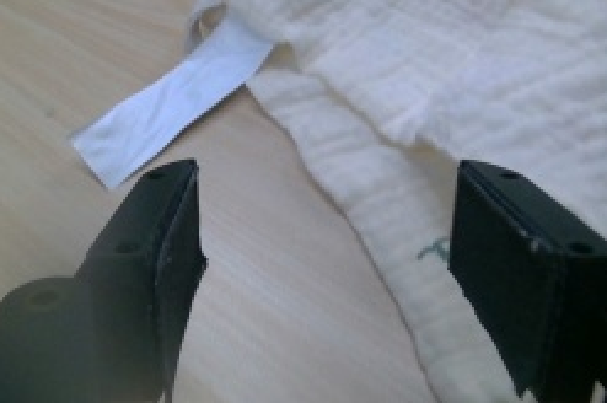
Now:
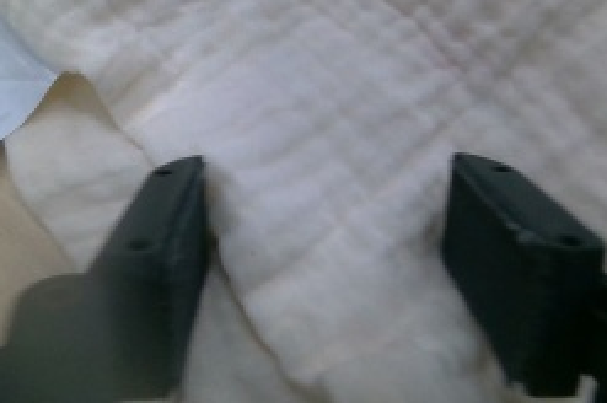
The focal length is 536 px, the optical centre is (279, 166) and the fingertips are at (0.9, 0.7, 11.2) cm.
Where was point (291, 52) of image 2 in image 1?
[387, 31]
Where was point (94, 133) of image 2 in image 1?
[290, 75]
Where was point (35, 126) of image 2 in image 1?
[262, 73]
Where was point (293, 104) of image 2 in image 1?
[392, 52]
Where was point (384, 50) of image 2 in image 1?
[436, 22]
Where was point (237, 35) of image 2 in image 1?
[357, 26]
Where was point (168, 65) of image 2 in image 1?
[324, 42]
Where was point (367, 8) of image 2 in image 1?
[424, 3]
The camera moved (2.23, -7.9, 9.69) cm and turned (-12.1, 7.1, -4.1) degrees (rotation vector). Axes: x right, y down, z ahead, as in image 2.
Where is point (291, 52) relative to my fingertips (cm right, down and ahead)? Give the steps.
Match in image 1: (387, 31)
Lens distortion: small
Corrected for the turn = (387, 31) rotated by (12.1, -7.1, 4.1) degrees = (339, -88)
Parallax in y = -88 - 52 = -140 px
Pixels from centre = -88 - 166 = -254 px
Depth = (focal length * move down - pixels from centre * move ahead) / parallax = (536 * (-7.9) - (-254) * 9.69) / (-140) = (-4234.4 - (-2461.26)) / (-140) = -1773.14 / (-140) = 12.7 cm
Right of the camera = (x - centre x) * depth / focal length = (291 - 279) * 12.7 / 536 = 0.3 cm
Down from the camera = (y - centre y) * depth / focal length = (52 - 166) * 12.7 / 536 = -2.7 cm
From the fingertips = (right, down, depth) - fingertips = (0.3, -2.7, 12.7) - (0.9, 0.7, 11.2) = (-0.6, -3.4, 1.5) cm
Is that point where the fingertips would close? no
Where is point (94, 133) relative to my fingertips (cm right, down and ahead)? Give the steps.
Match in image 1: (290, 75)
Lens distortion: small
Corrected for the turn = (290, 75) rotated by (12.1, -7.1, 4.1) degrees = (233, -50)
Parallax in y = -50 - 133 = -183 px
Pixels from centre = -50 - 166 = -216 px
Depth = (focal length * move down - pixels from centre * move ahead) / parallax = (536 * (-7.9) - (-216) * 9.69) / (-183) = (-4234.4 - (-2093.04)) / (-183) = -2141.36 / (-183) = 11.7 cm
Right of the camera = (x - centre x) * depth / focal length = (94 - 279) * 11.7 / 536 = -4.0 cm
Down from the camera = (y - centre y) * depth / focal length = (133 - 166) * 11.7 / 536 = -0.7 cm
From the fingertips = (right, down, depth) - fingertips = (-4.0, -0.7, 11.7) - (0.9, 0.7, 11.2) = (-4.9, -1.4, 0.5) cm
Is that point where the fingertips would close? maybe
